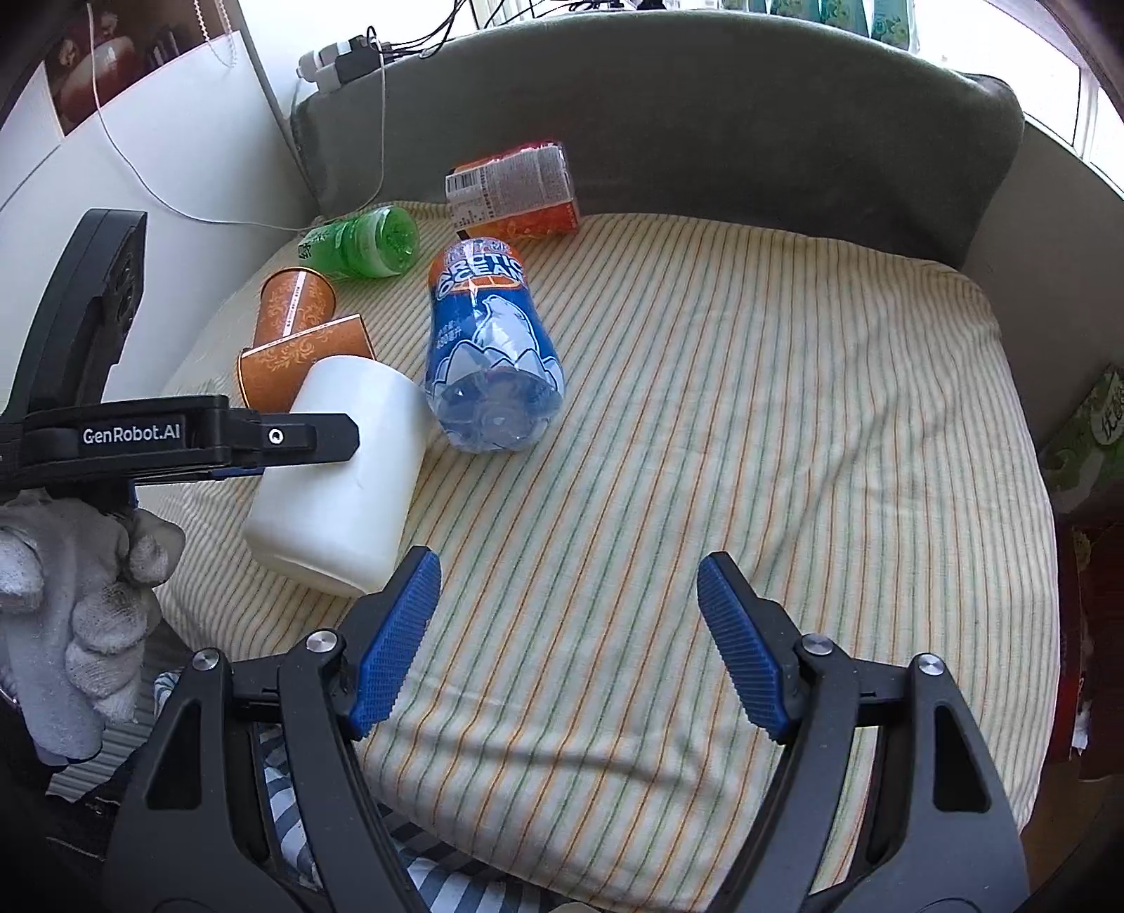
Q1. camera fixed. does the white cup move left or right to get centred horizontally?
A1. Right.

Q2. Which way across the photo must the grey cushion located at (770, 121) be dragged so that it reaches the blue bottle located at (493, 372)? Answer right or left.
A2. Left.

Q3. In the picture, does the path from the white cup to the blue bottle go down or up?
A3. Up.

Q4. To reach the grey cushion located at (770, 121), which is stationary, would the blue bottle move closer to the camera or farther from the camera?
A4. Farther.

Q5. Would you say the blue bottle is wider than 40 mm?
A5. Yep.

